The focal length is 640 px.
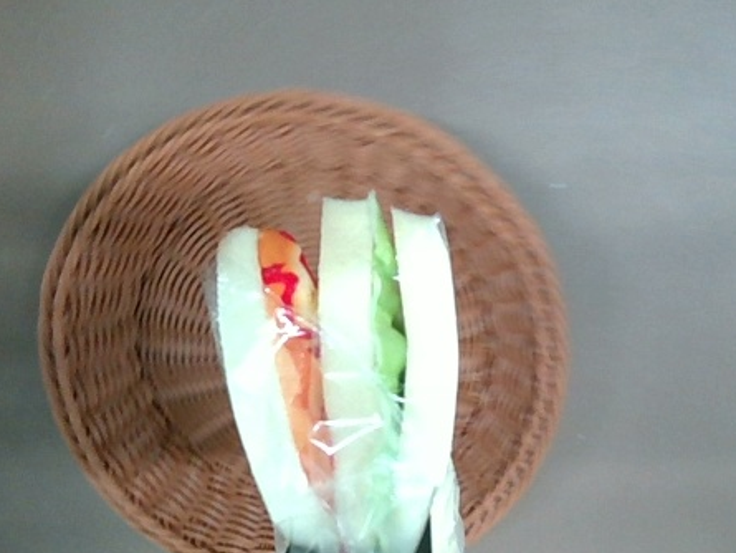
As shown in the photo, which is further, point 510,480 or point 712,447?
point 712,447

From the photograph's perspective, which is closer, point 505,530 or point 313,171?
point 313,171

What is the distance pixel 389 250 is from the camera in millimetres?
144

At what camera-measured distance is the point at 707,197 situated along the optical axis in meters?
0.38

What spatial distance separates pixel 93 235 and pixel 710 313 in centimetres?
37.0

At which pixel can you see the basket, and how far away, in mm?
[131, 350], 406 mm

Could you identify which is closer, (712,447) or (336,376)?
(336,376)

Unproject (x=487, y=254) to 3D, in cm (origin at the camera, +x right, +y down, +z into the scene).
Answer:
(6.7, -1.2, 35.8)

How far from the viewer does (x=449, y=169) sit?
1.081ft

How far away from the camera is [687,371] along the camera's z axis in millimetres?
401

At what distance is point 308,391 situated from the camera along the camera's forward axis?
13.0 centimetres

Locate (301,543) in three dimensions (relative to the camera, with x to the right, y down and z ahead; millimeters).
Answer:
(-13, 54, 127)

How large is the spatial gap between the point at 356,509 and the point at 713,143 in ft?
1.14

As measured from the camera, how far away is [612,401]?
0.41 metres

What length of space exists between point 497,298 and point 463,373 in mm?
57

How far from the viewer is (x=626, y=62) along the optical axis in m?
0.37

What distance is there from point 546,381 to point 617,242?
0.10 m

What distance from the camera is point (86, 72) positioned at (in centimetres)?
38.5
